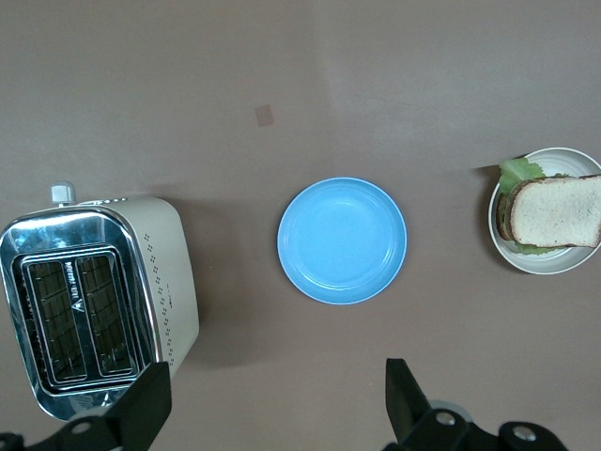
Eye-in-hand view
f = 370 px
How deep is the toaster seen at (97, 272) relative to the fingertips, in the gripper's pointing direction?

24.1 cm

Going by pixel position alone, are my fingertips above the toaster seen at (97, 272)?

No

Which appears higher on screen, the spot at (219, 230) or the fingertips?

The spot at (219, 230)

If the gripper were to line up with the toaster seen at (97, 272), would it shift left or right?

Left

